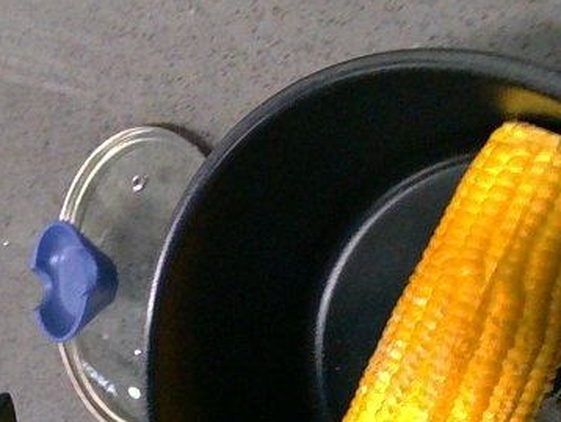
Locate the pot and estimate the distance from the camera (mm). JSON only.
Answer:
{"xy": [210, 358], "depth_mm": 226}

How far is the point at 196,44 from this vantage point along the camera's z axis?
1.078 feet

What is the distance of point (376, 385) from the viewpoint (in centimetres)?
19.6

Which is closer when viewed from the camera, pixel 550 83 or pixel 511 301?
pixel 550 83

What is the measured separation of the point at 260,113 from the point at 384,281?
9.2cm

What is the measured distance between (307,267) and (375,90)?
10.2 cm

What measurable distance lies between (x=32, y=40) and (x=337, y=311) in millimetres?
334

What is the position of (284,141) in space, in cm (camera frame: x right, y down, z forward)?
(0.1, -2.0, 18.8)

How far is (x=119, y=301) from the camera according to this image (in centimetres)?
35.8

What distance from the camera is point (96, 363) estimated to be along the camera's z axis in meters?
0.365

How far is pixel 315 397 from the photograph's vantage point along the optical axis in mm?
253

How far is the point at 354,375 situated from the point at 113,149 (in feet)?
0.661

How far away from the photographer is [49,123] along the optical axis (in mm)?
429

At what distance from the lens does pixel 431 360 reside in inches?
7.16

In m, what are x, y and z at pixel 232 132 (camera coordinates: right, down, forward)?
(-0.014, -0.023, 0.184)

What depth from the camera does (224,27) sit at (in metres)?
0.316

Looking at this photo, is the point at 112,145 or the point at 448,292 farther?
the point at 112,145

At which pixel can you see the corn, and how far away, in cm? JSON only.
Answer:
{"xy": [461, 358], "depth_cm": 17.7}
